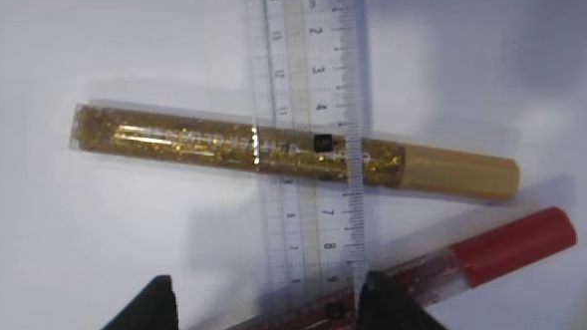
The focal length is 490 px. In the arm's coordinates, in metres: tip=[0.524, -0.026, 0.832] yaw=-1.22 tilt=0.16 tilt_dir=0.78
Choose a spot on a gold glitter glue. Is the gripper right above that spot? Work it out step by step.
Gold glitter glue: pixel (288, 150)
Spot straight below the gripper: (271, 231)
Offset right in the image ≈ 0.005 m
Offset up in the image ≈ 0.028 m
Image right, in the arm's axes = (cos(yaw), sin(yaw)) = (cos(-1.22), sin(-1.22)) = (0.344, -0.939)
Image up, in the arm's axes = (-sin(yaw), cos(yaw)) = (0.939, 0.344)
Move = offset right × image right + offset up × image up = 0.005 × (0.344, -0.939) + 0.028 × (0.939, 0.344) = (0.028, 0.005) m
Target = tip + move = (0.524, -0.026) + (0.028, 0.005) = (0.552, -0.021) m
Distance to move = √(0.028² + 0.005²) = 0.028 m
Lined up (within 0.02 m)? 0.028 ≥ 0.02, so no
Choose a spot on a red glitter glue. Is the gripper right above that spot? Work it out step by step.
Red glitter glue: pixel (314, 327)
Spot straight below the gripper: (271, 231)
Offset right in the image ≈ 0.014 m
Offset up in the image ≈ -0.025 m
Image right, in the arm's axes = (cos(yaw), sin(yaw)) = (cos(-1.22), sin(-1.22)) = (0.344, -0.939)
Image up, in the arm's axes = (-sin(yaw), cos(yaw)) = (0.939, 0.344)
Move = offset right × image right + offset up × image up = 0.014 × (0.344, -0.939) + (-0.025) × (0.939, 0.344) = (-0.019, -0.022) m
Target = tip + move = (0.524, -0.026) + (-0.019, -0.022) = (0.505, -0.048) m
Distance to move = √((-0.019)² + (-0.022)²) = 0.029 m
Lined up (within 0.02 m)? 0.029 ≥ 0.02, so no
